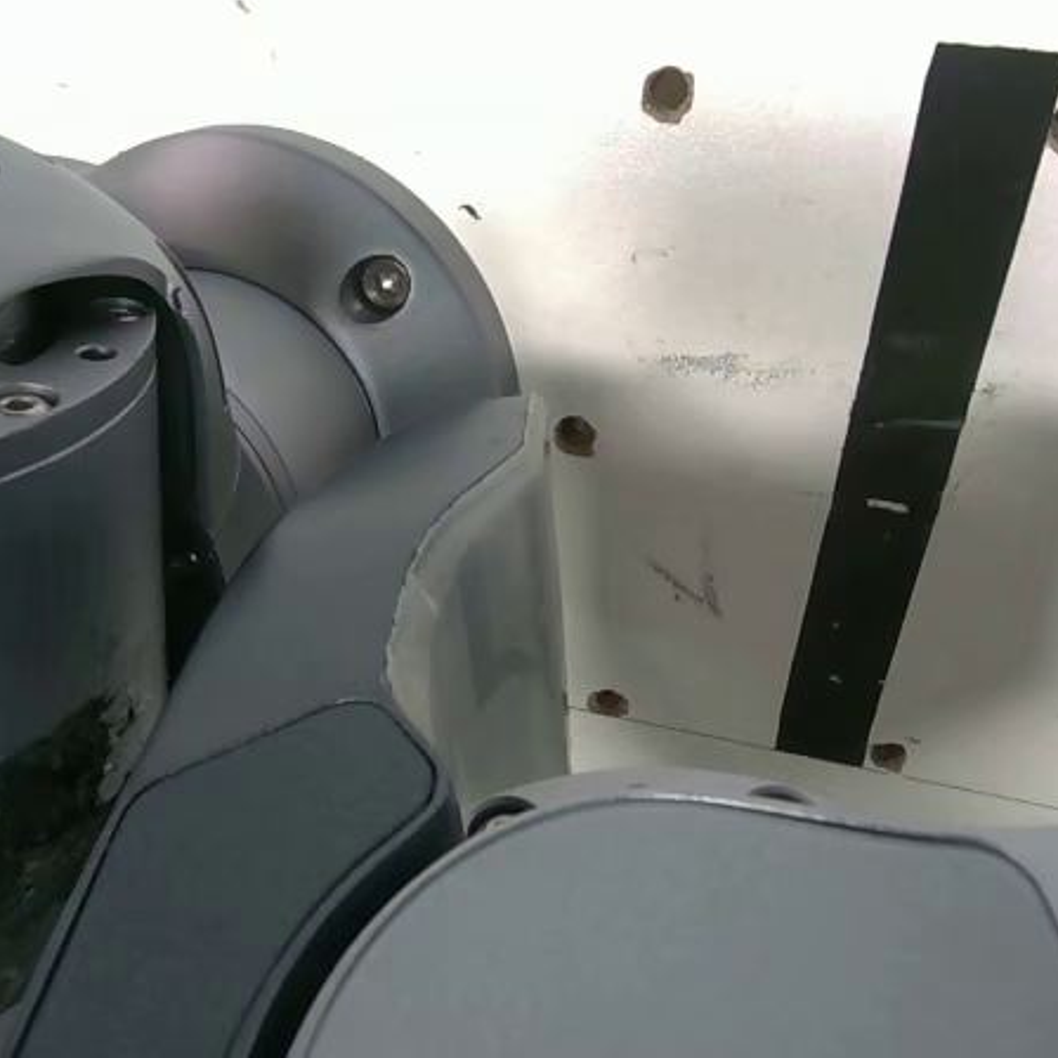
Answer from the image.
The thin black strip at pixel (919, 397) measures 2.0 centimeters across.
Taking its longest dimension, the thin black strip at pixel (919, 397) measures about 14.9 centimeters.
Along the camera's viewing axis, the thin black strip at pixel (919, 397) is 16.8 centimeters out.
